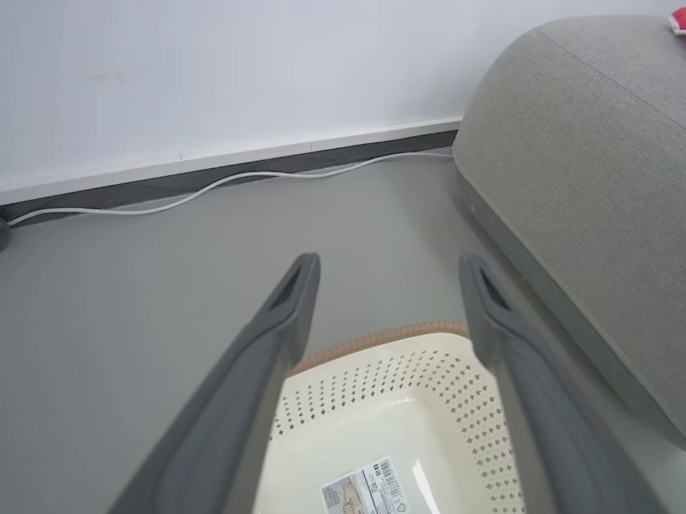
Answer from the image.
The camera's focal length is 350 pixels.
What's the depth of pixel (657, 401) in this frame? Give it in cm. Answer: I'd estimate 32 centimeters.
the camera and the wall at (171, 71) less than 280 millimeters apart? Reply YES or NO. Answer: NO
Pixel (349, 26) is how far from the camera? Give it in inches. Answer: It's roughly 17 inches from the lens.
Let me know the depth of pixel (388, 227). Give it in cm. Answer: About 56 centimeters from the camera.
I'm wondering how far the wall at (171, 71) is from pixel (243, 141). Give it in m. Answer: My estimate is 0.13 meters.
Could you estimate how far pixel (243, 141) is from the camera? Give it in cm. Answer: Roughly 54 centimeters from the viewpoint.
